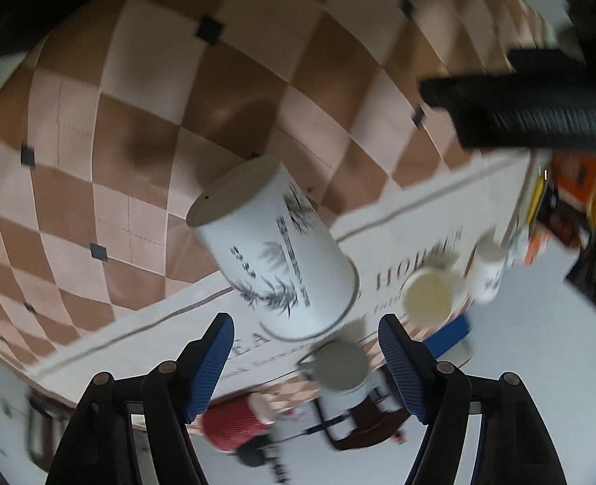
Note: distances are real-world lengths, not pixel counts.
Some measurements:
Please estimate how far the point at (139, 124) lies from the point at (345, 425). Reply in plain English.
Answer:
It's about 235.7 centimeters.
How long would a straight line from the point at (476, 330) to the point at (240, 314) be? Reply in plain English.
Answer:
My estimate is 130.0 centimeters.
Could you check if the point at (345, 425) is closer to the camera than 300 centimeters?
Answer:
yep
